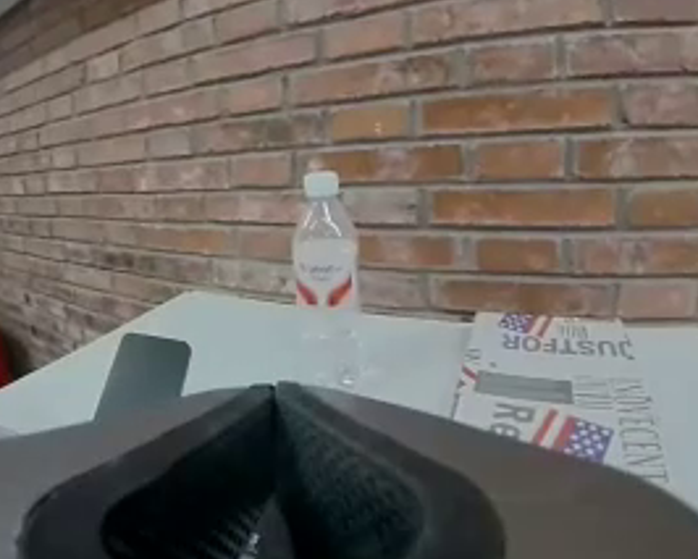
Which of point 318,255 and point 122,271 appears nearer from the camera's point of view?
point 318,255

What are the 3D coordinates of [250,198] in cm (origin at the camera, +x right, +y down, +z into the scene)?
(-15.5, -12.7, 60.6)

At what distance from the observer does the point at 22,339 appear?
3.658ft

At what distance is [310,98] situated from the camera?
517 millimetres

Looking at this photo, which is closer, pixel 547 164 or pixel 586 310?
pixel 547 164

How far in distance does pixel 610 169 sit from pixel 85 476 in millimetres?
543

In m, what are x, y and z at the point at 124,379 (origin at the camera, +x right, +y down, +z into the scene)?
(-0.133, 0.066, 0.221)

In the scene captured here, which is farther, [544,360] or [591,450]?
[544,360]

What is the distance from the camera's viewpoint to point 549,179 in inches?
18.21

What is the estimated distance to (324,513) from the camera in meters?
0.092

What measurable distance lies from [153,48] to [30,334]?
1065 millimetres

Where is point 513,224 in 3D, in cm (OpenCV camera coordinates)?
(20.8, -6.4, 49.5)

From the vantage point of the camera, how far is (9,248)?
0.972m

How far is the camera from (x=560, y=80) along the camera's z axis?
416 millimetres

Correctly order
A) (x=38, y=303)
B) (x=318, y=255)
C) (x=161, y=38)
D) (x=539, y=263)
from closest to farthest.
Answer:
(x=318, y=255)
(x=539, y=263)
(x=161, y=38)
(x=38, y=303)

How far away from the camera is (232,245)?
2.131 ft

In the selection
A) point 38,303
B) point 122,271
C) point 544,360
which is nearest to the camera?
point 544,360

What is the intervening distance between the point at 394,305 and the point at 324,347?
216 millimetres

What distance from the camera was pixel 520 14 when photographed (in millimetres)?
399

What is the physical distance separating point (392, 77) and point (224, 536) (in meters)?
0.510

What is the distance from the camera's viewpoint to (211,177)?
617 millimetres

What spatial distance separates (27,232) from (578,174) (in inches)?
49.97

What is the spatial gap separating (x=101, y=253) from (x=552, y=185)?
0.875 metres
